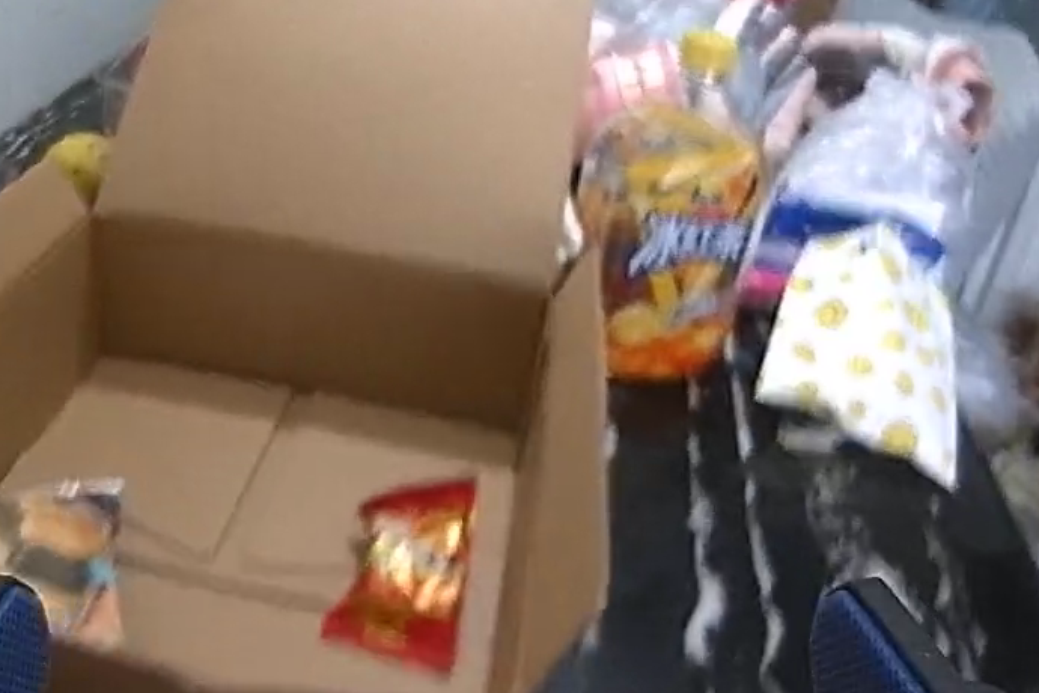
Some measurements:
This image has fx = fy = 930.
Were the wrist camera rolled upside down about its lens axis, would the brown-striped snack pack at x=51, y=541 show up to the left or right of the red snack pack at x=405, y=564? right
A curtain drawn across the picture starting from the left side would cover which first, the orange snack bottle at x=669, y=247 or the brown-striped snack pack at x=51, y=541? the brown-striped snack pack
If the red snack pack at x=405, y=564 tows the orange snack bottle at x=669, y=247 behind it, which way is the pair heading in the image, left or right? left
